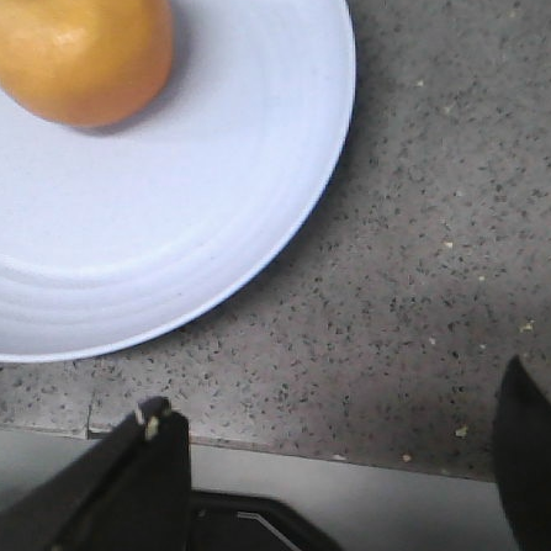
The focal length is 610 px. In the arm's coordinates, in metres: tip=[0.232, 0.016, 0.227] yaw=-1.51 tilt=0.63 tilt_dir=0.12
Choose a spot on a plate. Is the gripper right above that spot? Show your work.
Plate: at (84, 242)
Where the gripper would land: (354, 439)
Gap right in the image ≈ -0.109 m
Gap up in the image ≈ 0.081 m
Image right, in the arm's axes = (cos(yaw), sin(yaw)) = (cos(-1.51), sin(-1.51)) = (0.061, -0.998)
Image up, in the arm's axes = (-sin(yaw), cos(yaw)) = (0.998, 0.061)
Move = gap right * image right + gap up * image up = -0.109 * (0.061, -0.998) + 0.081 * (0.998, 0.061) = (0.074, 0.114) m
New position = tip + move = (0.232, 0.016) + (0.074, 0.114) = (0.306, 0.130) m
Length of the move = sqrt(0.074^2 + 0.114^2) = 0.136 m
Lined up (within 0.02 m)? 0.136 >= 0.02, so no
